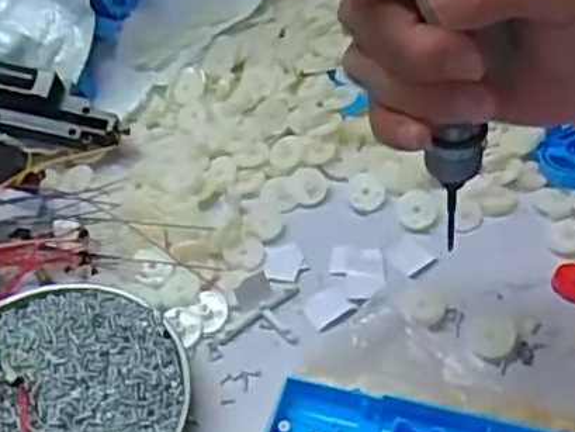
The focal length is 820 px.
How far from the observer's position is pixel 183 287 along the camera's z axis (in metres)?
0.449

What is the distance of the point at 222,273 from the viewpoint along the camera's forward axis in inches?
18.09

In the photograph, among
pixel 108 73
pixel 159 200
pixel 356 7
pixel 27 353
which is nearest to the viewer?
pixel 356 7

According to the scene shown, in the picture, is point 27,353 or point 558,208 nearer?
point 27,353

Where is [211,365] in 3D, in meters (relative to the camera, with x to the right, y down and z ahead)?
(-0.039, 0.077, 0.422)

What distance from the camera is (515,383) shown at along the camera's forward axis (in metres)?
0.403

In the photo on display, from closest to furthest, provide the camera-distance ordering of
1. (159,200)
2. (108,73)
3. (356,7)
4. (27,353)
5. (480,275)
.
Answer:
1. (356,7)
2. (27,353)
3. (480,275)
4. (159,200)
5. (108,73)

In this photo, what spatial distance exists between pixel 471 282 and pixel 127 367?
7.35 inches

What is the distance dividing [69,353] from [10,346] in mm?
31

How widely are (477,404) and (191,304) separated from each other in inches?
6.48

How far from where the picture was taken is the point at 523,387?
1.314 ft

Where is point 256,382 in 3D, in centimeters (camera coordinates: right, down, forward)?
(-1.6, 8.4, 41.5)

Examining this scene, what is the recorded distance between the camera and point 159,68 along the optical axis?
0.574 meters

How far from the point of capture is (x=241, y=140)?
52.6 cm

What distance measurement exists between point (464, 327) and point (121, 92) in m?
0.281

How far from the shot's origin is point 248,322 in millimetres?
438

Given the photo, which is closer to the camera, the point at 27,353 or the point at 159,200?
the point at 27,353

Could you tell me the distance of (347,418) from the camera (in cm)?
35.7

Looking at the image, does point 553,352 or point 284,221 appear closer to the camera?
point 553,352

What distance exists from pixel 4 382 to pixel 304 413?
0.147m

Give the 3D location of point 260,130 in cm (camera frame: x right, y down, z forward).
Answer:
(-1.7, -5.5, 52.7)

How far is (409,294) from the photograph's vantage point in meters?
0.437

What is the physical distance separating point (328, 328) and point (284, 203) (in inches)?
3.74
